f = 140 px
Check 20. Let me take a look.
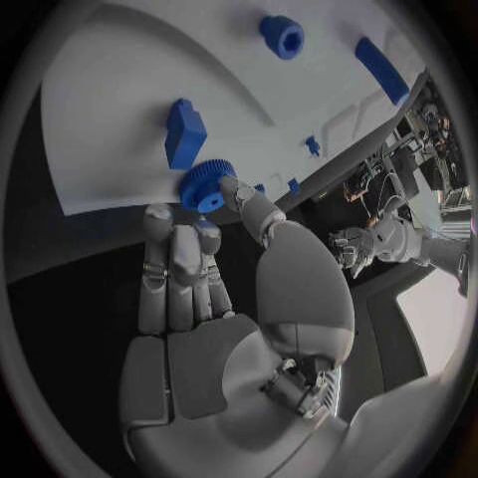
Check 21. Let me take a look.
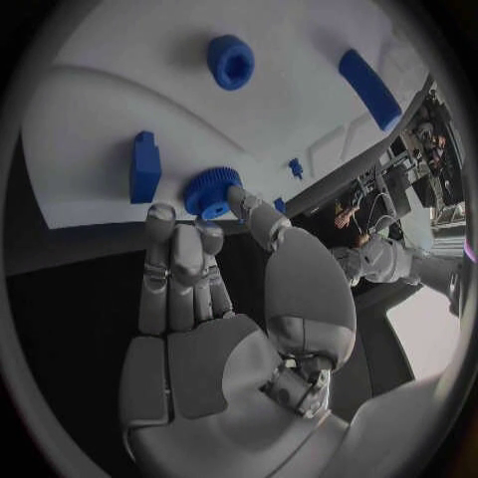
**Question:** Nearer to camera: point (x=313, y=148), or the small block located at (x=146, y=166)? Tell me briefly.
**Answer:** Going with the small block located at (x=146, y=166).

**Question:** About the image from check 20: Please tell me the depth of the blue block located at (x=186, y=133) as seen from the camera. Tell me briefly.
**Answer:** Estimated at 48 millimeters.

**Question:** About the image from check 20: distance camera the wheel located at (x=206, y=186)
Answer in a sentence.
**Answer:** The depth is 117 millimeters.

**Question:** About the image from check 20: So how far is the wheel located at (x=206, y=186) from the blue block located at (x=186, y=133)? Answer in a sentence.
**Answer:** That's roughly 70 millimeters.

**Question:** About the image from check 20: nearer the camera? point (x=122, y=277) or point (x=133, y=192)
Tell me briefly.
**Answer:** point (x=133, y=192)

